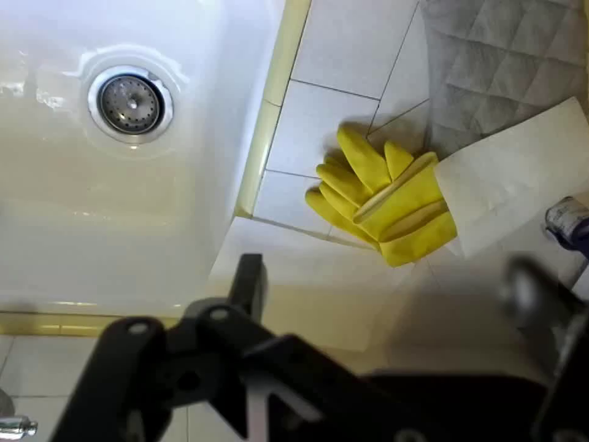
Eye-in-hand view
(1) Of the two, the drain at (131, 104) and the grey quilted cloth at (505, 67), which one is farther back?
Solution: That would be the drain.
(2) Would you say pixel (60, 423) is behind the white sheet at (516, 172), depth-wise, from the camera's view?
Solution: no
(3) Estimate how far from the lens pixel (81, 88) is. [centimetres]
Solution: It's 60.5 centimetres away.
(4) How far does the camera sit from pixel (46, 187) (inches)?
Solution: Roughly 26.3 inches.
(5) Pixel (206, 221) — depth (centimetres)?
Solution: Depth: 65.9 centimetres.
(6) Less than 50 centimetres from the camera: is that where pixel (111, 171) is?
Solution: no
